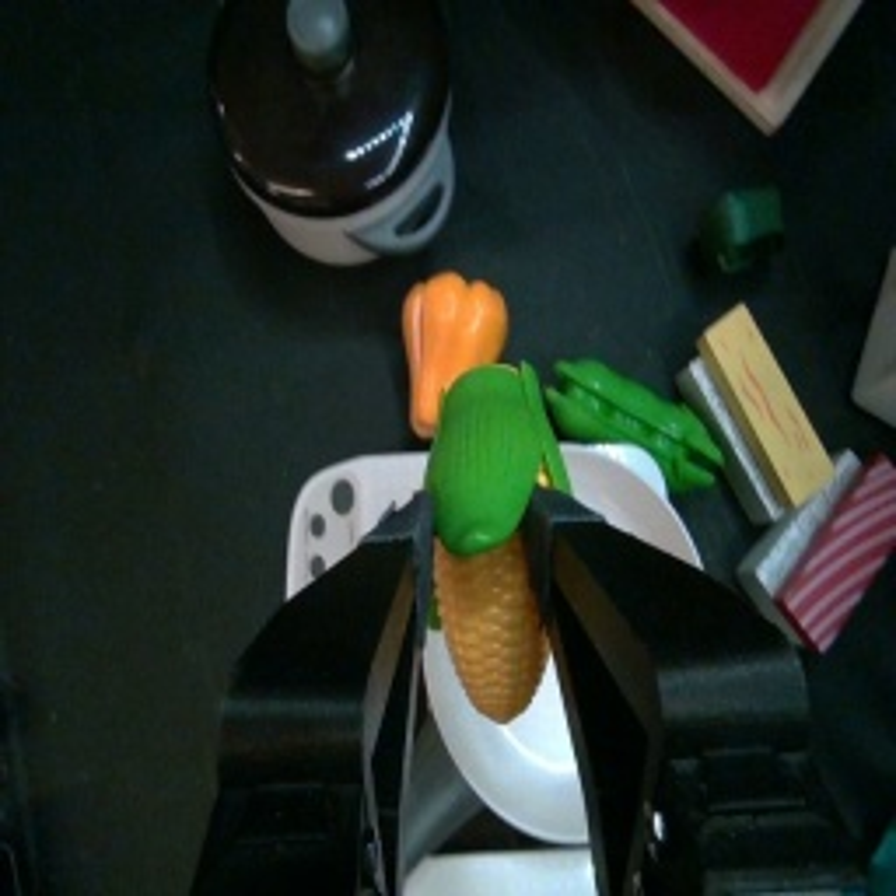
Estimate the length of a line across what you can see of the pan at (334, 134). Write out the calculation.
Actual span ≈ 10.2 cm
Edge pixels: (225, 133), (446, 133)
Apparent span = 446 - 225 = 221 px
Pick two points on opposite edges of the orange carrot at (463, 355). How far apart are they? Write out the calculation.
Actual span ≈ 4.6 cm
Edge pixels: (407, 355), (498, 355)
Apparent span = 498 - 407 = 91 px
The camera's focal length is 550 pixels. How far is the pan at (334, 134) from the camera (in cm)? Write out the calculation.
Distance from the camera = focal length × actual span / apparent span = 550 × 10.2 / 221 = 25.4 cm
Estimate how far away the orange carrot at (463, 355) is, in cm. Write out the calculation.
Distance from the camera = focal length × actual span / apparent span = 550 × 4.6 / 91 = 27.8 cm
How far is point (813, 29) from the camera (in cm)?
27.7
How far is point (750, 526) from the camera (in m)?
0.296
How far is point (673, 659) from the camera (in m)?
0.073
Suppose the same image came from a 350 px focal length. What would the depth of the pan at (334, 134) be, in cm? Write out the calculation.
Distance from the camera = focal length × actual span / apparent span = 350 × 10.2 / 221 = 16.2 cm
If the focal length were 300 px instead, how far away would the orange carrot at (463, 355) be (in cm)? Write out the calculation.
Distance from the camera = focal length × actual span / apparent span = 300 × 4.6 / 91 = 15.2 cm
